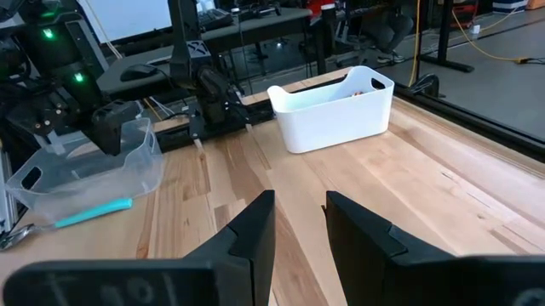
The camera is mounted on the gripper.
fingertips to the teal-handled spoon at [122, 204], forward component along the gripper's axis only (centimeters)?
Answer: 26.5cm.
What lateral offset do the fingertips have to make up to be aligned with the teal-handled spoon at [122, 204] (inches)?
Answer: 9.7in left.
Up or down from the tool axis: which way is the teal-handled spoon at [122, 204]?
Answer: Down.
